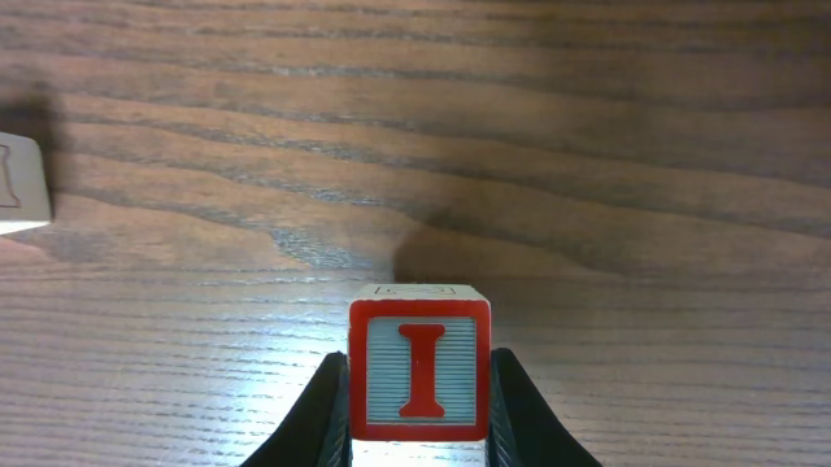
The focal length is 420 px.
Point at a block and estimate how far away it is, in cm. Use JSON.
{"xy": [420, 324], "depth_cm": 8.5}
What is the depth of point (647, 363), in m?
0.127
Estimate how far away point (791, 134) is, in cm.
12.4
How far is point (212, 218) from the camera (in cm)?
13.7
